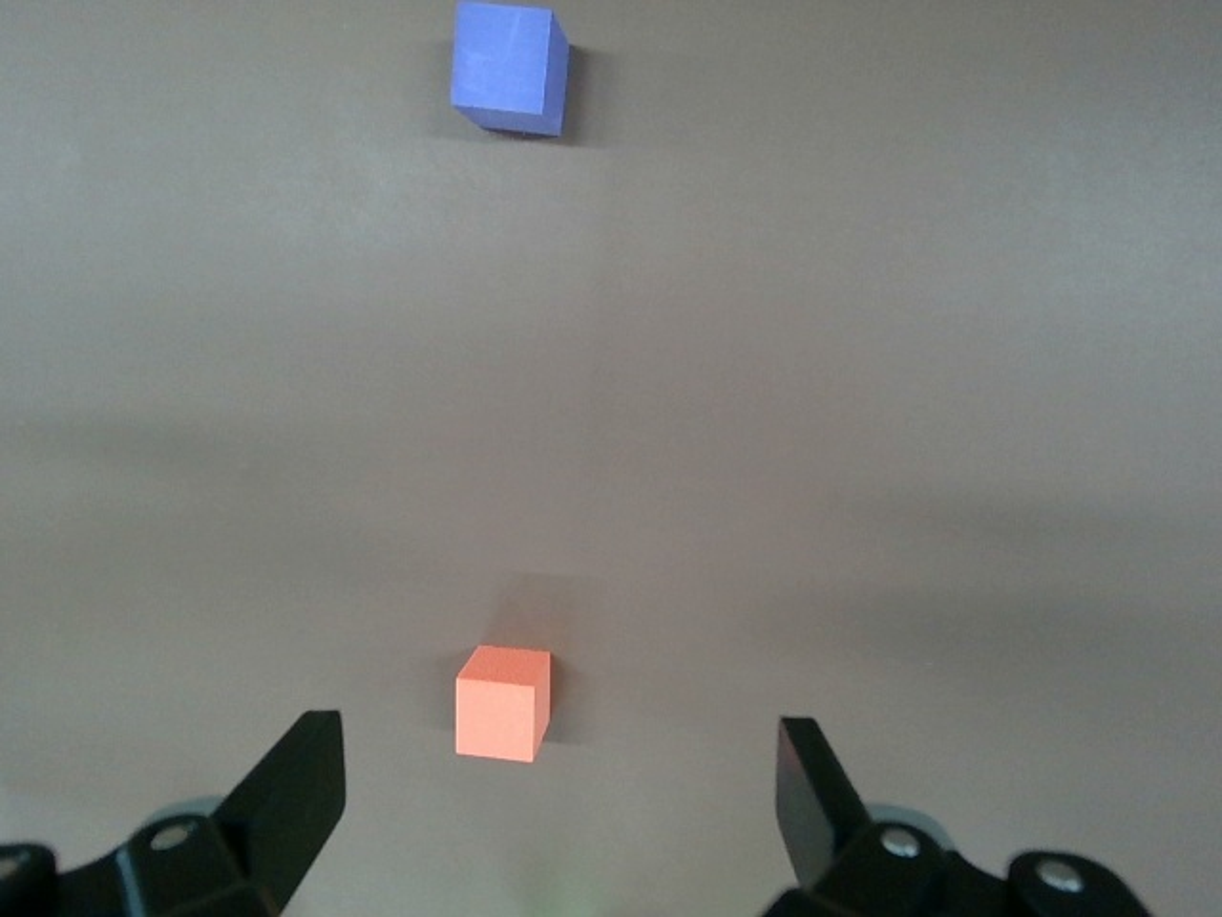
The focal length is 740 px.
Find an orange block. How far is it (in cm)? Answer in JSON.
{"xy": [505, 703], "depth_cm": 54.6}
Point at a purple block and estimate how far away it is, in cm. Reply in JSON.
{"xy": [508, 67], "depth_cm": 45.0}
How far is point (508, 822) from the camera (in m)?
0.632
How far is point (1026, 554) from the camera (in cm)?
53.7
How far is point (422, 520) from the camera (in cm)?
58.3
